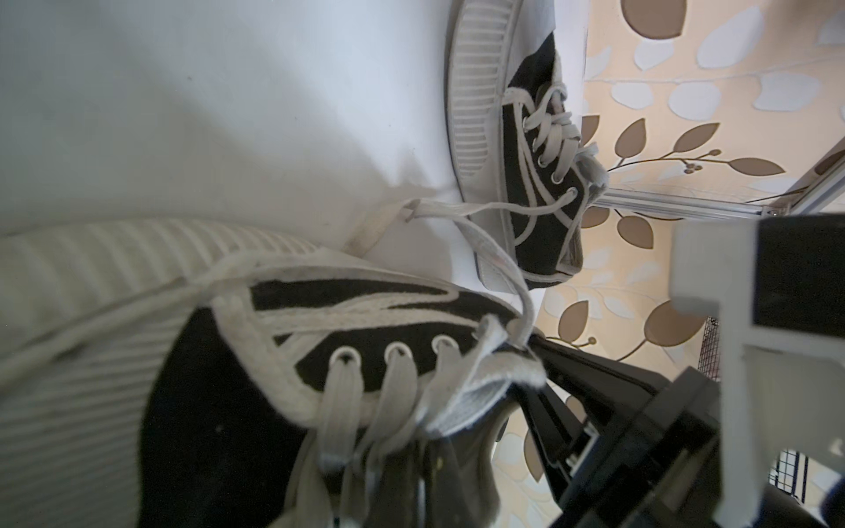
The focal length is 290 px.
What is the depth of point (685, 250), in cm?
12.0
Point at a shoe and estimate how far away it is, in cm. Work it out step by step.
Location: (520, 160)
Edge pixels: (452, 160), (571, 122)
Span in pixels = sqrt((571 - 452)**2 + (160 - 122)**2) = 125 px
Physical span ~ 8.4 cm
Distance = focal length * physical span / span in pixels = 290 * 8.4 / 125 = 19.5 cm
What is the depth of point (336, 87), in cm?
10.8
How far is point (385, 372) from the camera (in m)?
0.09
